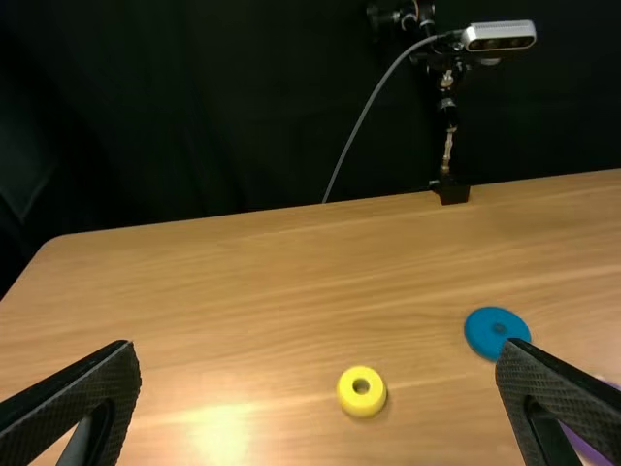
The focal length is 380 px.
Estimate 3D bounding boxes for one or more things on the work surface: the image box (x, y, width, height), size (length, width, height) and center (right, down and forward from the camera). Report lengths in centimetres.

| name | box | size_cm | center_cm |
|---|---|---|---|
| yellow ring | [337, 366, 50, 51] | [4.5, 4.3, 2.0] | [4.9, 15.8, 37.0] |

